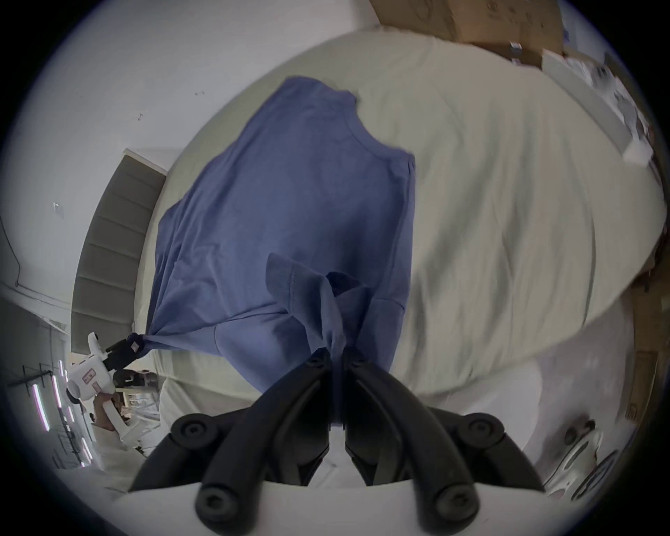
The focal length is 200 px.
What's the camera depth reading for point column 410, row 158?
around 18.0 centimeters

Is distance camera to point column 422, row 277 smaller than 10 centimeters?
nope

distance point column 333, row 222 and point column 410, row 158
around 11.0 centimeters

